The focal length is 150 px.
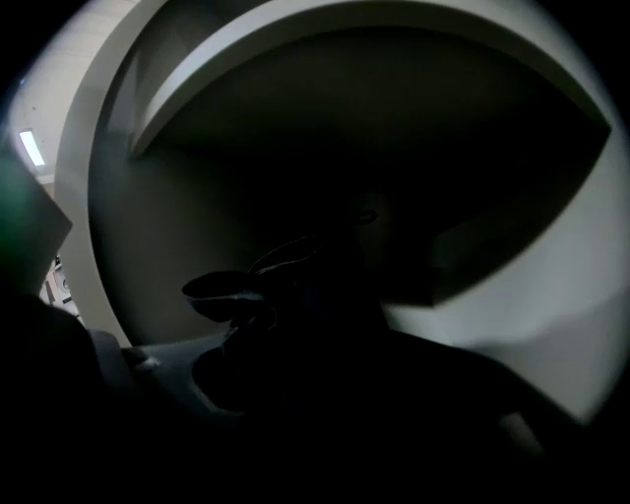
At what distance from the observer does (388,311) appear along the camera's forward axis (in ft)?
0.638

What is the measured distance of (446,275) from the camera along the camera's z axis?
16.0 centimetres

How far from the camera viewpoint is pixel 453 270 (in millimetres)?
145

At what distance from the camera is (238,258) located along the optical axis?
19.6 centimetres

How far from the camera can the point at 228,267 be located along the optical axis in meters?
0.182

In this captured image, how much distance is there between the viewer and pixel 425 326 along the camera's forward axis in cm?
15.4

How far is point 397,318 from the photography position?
0.178m

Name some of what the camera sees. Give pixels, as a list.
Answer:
- dark folded umbrella (286, 290)
